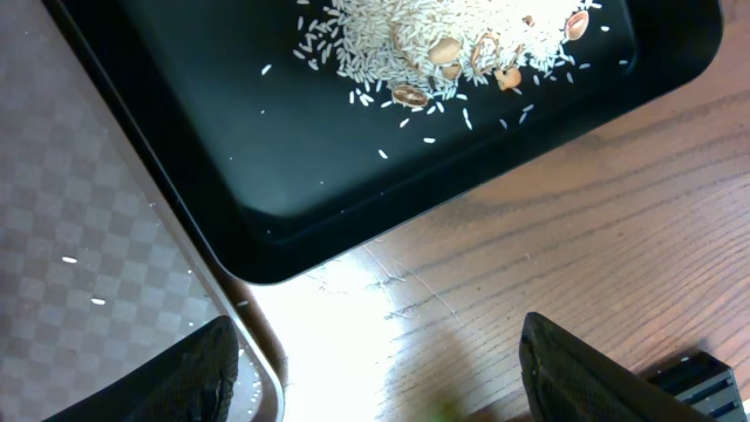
### how far is the black tray at x=256, y=144 in front of gripper along the direction its pointing
Use inches.
The black tray at x=256, y=144: 5.3in.

### Where does the black tray at x=256, y=144 sit laterally compared with the fingertips, in inches?
It's 2.5in to the left.

### Quick one: in the hand's frame, is the black tray at x=256, y=144 up or down from the tool line, and how far, in inches?
0.6in up relative to the gripper axis.

